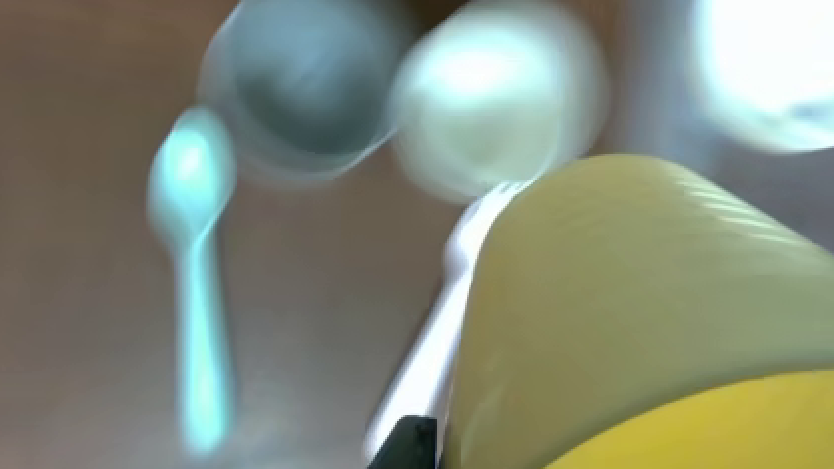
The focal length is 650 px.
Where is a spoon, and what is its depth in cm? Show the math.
Pixel: (192, 170)
Opposite edges: (191, 108), (191, 452)
Size in pixels = 452 - 108 = 344 px
Physical size ≈ 17.2 cm
Depth = focal length × physical size / size in pixels = 650 × 17.2 / 344 = 32.5 cm
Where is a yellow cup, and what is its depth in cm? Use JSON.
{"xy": [745, 426], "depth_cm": 12.6}
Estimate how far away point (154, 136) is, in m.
0.320
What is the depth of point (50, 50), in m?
0.312
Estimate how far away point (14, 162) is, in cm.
30.9
